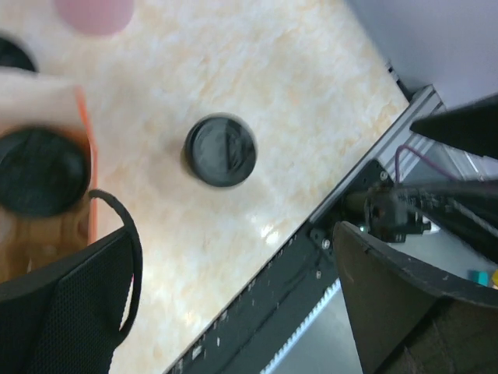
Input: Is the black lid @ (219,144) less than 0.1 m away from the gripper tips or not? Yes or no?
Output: no
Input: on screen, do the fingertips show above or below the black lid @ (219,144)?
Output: below
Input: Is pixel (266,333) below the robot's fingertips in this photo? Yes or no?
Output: yes
